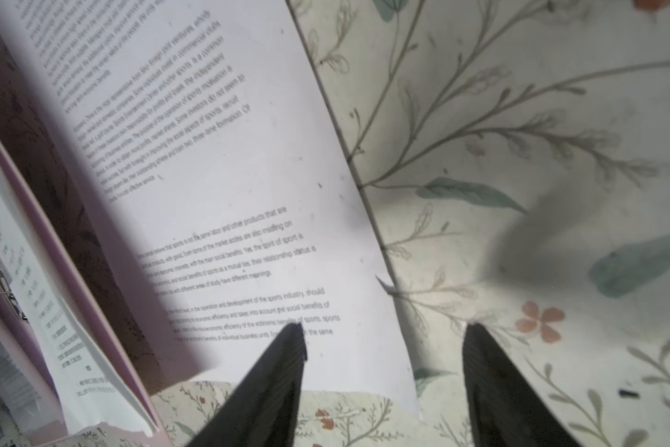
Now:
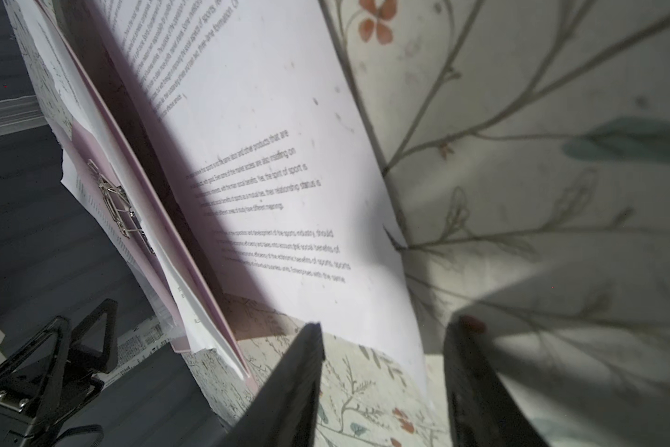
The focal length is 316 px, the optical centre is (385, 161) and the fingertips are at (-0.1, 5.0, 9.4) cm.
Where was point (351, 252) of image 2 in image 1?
[342, 304]
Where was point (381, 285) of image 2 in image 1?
[372, 327]
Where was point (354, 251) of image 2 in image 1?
[345, 303]
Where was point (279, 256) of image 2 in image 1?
[257, 323]
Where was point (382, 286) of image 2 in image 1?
[373, 328]
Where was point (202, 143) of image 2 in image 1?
[173, 221]
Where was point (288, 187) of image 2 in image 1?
[280, 254]
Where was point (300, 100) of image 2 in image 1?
[304, 184]
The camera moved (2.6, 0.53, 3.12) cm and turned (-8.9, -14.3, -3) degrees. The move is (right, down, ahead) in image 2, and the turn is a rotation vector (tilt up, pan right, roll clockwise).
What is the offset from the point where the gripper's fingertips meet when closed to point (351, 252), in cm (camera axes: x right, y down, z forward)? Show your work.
Same point in image 1: (342, 304)
Lens distortion: small
Corrected for the turn = (342, 304) rotated by (8.9, 14.3, 3) degrees = (416, 247)
Shift in x = 416 − 351 = 65 px
Pixels from centre = 416 − 385 = 31 px
Depth = (focal length × move right − pixels from centre × move ahead) / shift = (316 × 2.6 − 31 × 3.12) / 65 = (821.6 − 96.72) / 65 = 724.88 / 65 = 11.2 cm
Right of the camera ≈ -1.2 cm
Down from the camera ≈ 3.0 cm
From the fingertips = (right, down, depth) − fingertips = (-1.2, 3.0, 11.2) − (-0.1, 5.0, 9.4) = (-1.1, -2.0, 1.8) cm
Is that point where the fingertips would close? no
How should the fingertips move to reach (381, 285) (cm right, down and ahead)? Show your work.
Same point in image 1: (372, 327)
Lens distortion: small
Corrected for the turn = (372, 327) rotated by (8.9, 14.3, 3) degrees = (443, 272)
Shift in x = 443 − 381 = 62 px
Pixels from centre = 443 − 385 = 58 px
Depth = (focal length × move right − pixels from centre × move ahead) / shift = (316 × 2.6 − 58 × 3.12) / 62 = (821.6 − 180.96) / 62 = 640.64 / 62 = 10.3 cm
Right of the camera ≈ -0.1 cm
Down from the camera ≈ 3.8 cm
From the fingertips = (right, down, depth) − fingertips = (-0.1, 3.8, 10.3) − (-0.1, 5.0, 9.4) = (0.0, -1.2, 0.9) cm
Is that point where the fingertips would close? maybe
